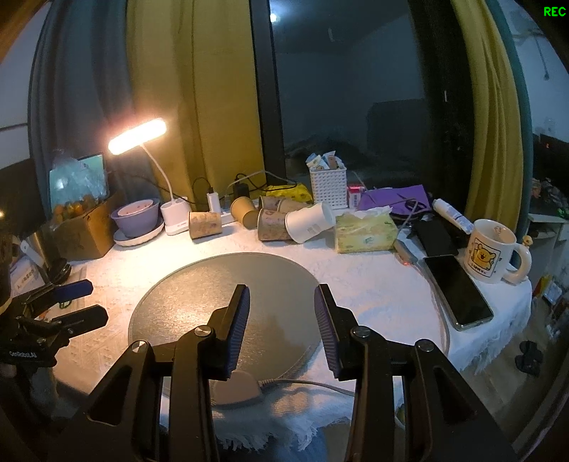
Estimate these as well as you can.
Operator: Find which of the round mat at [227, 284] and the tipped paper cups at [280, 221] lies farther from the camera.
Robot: the tipped paper cups
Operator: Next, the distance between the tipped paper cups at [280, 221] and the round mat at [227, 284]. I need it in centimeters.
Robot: 17.2cm
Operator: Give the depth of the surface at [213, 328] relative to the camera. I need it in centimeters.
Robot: 8.3cm
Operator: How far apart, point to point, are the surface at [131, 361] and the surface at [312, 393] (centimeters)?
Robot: 19.5cm
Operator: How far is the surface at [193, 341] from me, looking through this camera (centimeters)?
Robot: 6.8cm
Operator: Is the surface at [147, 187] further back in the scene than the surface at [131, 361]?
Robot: yes
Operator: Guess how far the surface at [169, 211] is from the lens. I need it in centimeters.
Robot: 58.5cm
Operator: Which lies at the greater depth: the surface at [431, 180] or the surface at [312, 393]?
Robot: the surface at [431, 180]
